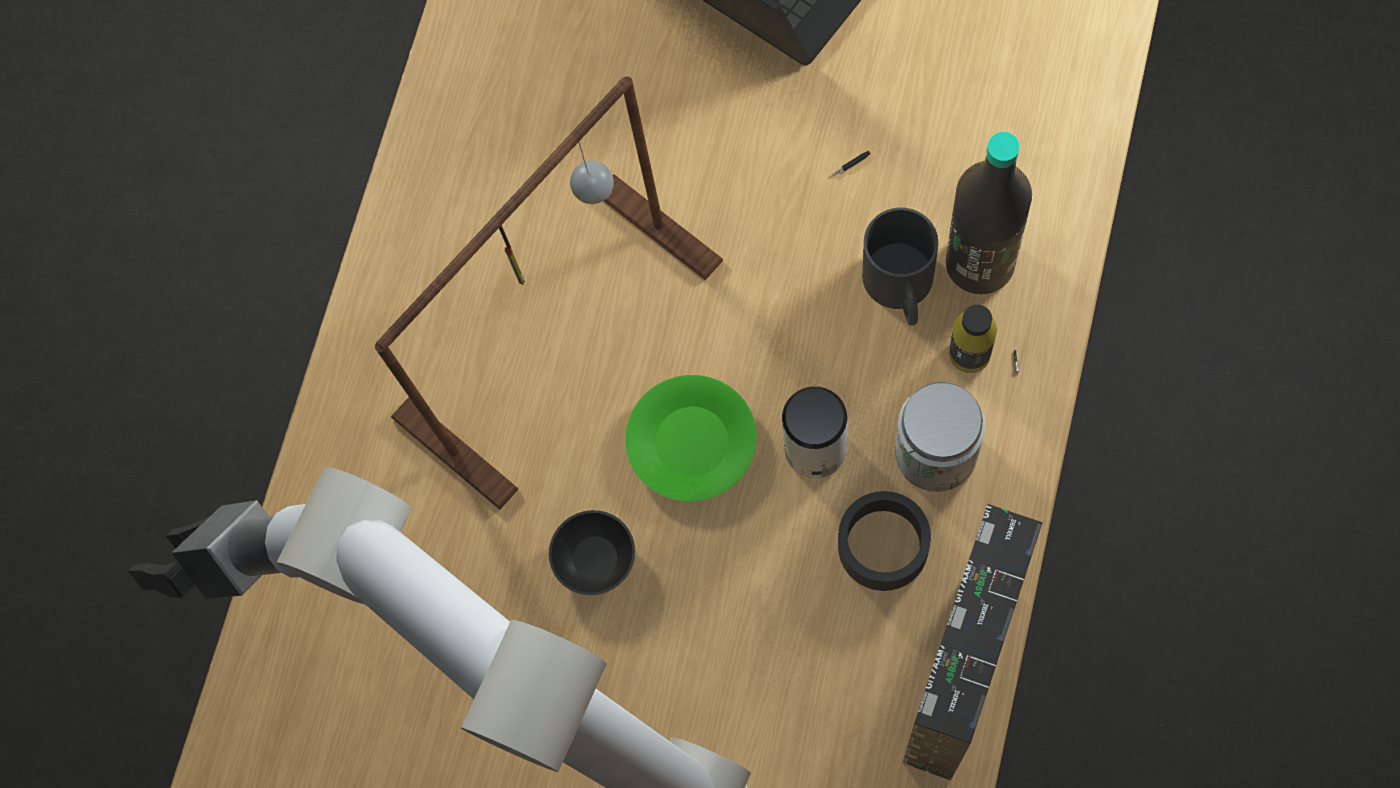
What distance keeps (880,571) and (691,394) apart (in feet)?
0.91

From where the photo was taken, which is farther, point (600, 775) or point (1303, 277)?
point (1303, 277)

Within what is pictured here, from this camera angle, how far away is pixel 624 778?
1570 mm

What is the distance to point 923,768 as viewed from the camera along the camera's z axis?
1.94 metres

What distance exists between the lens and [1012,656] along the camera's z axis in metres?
1.99

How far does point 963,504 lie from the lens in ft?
6.68

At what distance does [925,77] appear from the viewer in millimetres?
2186

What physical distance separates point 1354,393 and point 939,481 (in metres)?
0.97

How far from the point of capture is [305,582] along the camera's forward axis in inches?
80.99

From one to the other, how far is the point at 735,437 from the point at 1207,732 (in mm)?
908

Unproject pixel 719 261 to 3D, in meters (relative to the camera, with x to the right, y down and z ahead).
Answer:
(0.021, -0.145, 2.124)

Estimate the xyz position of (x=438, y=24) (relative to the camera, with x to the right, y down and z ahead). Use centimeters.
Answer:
(-30.3, -42.9, 224.6)

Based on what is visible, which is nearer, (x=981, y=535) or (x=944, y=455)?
(x=981, y=535)

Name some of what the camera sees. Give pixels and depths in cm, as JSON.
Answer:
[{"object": "can", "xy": [815, 431], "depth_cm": 194.3}, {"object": "bowl", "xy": [592, 552], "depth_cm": 204.2}]

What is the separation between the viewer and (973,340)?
1993mm

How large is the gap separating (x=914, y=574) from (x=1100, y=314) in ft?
2.93

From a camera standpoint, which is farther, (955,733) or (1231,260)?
(1231,260)

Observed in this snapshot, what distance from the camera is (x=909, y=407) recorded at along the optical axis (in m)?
1.94
